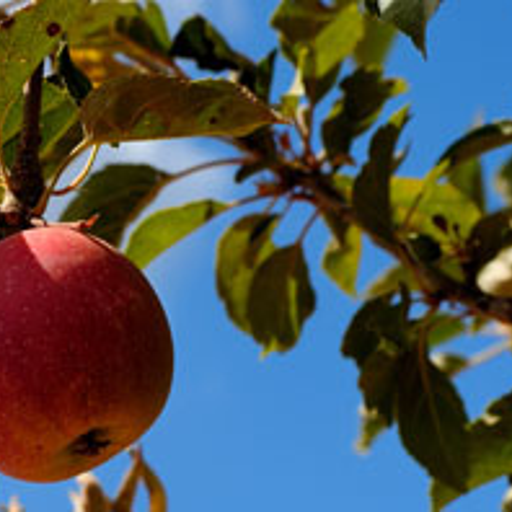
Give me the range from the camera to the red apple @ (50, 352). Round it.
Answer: Approx. 0.60 m
